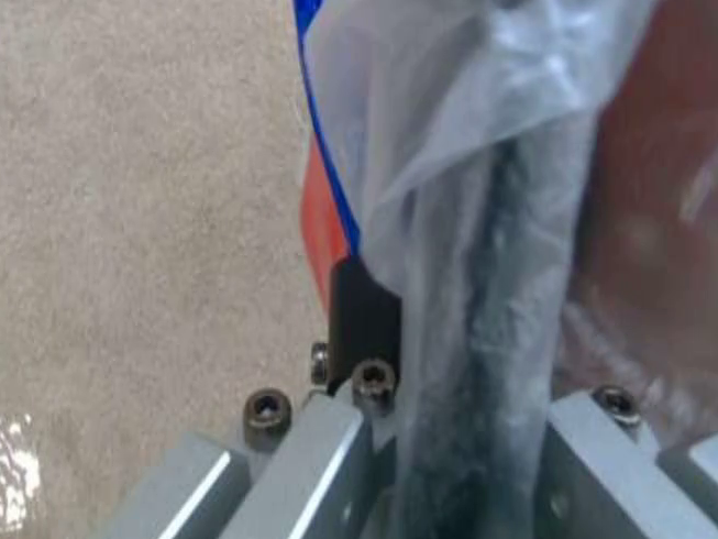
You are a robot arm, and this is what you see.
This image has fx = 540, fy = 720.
Measured from the camera, point (254,171) is 454 millimeters away.
The direct distance between point (141,266) and point (240,198) works out to 91 millimeters.
The actual distance between point (265,256) and point (217,303) is close to 49 millimeters.
The depth at point (141,266) is 439 millimeters.
